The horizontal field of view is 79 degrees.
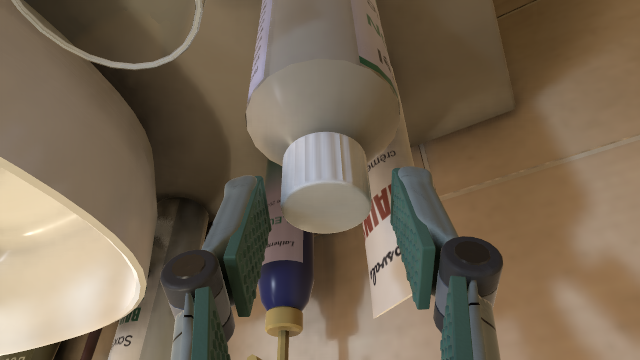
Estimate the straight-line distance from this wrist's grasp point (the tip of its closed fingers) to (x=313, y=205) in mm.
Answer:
8

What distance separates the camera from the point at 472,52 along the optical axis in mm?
298

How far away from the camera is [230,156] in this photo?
38.1 centimetres

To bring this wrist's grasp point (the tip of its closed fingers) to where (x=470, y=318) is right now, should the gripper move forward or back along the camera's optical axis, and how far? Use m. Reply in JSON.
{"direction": "back", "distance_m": 0.053}

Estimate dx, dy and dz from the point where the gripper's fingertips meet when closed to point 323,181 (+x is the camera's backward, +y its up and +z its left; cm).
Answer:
(0.7, 1.4, 0.2)

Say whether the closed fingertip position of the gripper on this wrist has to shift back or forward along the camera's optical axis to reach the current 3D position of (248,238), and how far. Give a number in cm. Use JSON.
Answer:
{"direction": "back", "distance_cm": 2.0}

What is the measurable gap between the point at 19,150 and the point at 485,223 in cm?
29.3

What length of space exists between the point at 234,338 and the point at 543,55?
38.5 centimetres

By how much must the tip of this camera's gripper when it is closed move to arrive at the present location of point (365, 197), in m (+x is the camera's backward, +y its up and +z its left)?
(0.001, 0.008, -0.012)

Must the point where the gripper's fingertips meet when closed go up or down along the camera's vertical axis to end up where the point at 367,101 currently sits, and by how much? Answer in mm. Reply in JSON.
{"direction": "up", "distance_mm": 44}

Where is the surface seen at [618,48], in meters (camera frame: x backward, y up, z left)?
(-0.327, 0.110, -0.249)

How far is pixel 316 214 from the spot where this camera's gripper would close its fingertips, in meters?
0.008

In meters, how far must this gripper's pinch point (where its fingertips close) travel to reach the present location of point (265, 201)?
0.03

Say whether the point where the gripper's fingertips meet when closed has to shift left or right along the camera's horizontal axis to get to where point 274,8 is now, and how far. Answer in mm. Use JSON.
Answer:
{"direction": "left", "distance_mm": 25}

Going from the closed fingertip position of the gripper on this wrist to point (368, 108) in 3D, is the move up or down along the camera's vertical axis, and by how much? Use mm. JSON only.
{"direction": "up", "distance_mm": 42}

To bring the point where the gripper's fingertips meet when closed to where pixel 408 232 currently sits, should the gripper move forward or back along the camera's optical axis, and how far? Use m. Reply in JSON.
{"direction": "back", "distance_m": 0.018}

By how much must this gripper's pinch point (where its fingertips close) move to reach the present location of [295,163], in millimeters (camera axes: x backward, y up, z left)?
(-3, 20, 12)

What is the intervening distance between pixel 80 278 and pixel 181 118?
185mm

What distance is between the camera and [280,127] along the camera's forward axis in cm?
15.1

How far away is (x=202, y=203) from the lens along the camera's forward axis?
1.442 feet
